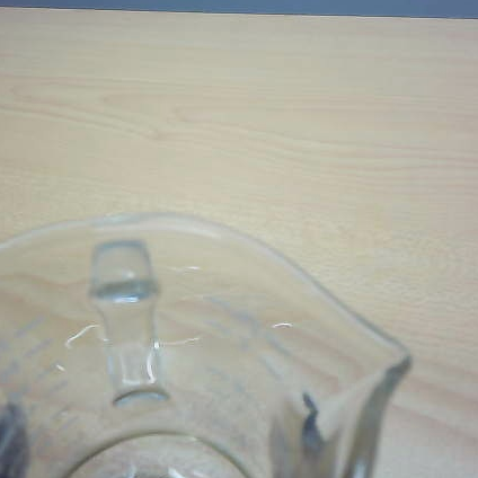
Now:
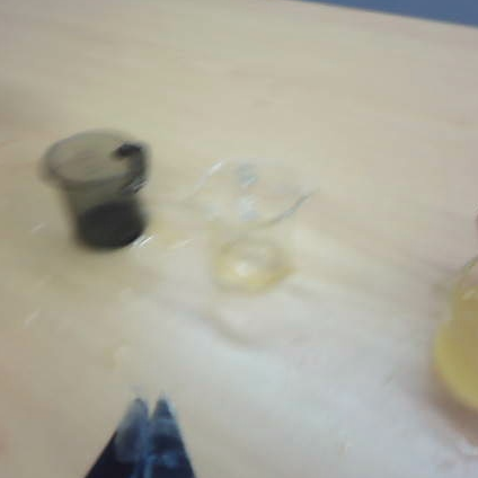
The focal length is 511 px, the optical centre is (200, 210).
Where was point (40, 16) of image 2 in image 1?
out of view
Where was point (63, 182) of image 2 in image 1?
out of view
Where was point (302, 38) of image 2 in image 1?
[207, 51]
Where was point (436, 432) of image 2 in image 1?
out of view
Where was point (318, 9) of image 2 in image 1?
[221, 20]
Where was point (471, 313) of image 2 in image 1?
out of view
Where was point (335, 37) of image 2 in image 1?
[254, 46]
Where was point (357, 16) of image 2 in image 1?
[277, 22]
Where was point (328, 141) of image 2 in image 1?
[292, 185]
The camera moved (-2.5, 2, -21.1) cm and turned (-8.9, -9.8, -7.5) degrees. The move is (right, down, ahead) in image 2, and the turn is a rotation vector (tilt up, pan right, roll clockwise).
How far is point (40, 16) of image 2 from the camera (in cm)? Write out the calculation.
Match in image 1: out of view, so can't triangulate
Depth ≈ 63.7 cm
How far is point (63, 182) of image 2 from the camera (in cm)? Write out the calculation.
Match in image 1: out of view, so can't triangulate
Depth ≈ 30.3 cm
